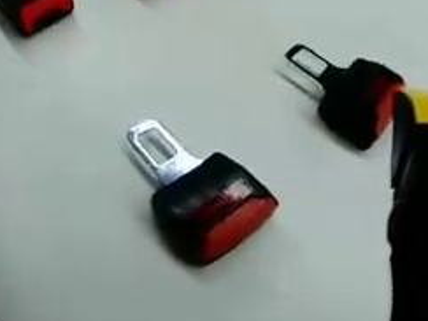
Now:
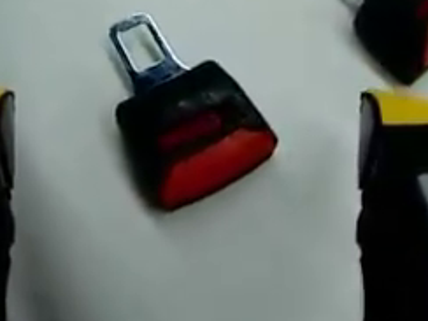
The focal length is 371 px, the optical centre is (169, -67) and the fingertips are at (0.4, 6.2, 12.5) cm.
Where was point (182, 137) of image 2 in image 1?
[207, 210]
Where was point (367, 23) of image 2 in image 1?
[328, 109]
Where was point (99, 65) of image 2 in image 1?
[122, 166]
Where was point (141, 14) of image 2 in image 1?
[151, 121]
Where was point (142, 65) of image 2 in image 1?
[161, 162]
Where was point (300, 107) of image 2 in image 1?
[287, 178]
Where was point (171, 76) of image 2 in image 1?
[188, 168]
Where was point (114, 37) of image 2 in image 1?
[132, 141]
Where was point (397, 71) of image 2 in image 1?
[356, 141]
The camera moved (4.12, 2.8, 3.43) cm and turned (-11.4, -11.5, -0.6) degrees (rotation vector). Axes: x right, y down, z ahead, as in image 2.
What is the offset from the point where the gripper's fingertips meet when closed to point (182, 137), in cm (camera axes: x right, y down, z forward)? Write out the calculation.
Match in image 1: (207, 210)
Lens distortion: too large to triangulate
Depth by eye ≈ 11.0 cm
Right of the camera ≈ 0.4 cm
Down from the camera ≈ 6.8 cm
Offset = (right, down, depth) - fingertips = (0.4, 6.8, 11.0) - (0.4, 6.2, 12.5) = (0.0, 0.6, -1.5) cm
Between the fingers? yes
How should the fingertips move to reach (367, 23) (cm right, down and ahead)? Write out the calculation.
Match in image 1: (328, 109)
Lens distortion: too large to triangulate
Depth by eye ≈ 14.8 cm
Right of the camera ≈ 9.0 cm
Down from the camera ≈ 4.1 cm
Offset = (right, down, depth) - fingertips = (9.0, 4.1, 14.8) - (0.4, 6.2, 12.5) = (8.6, -2.1, 2.3) cm
Between the fingers? no
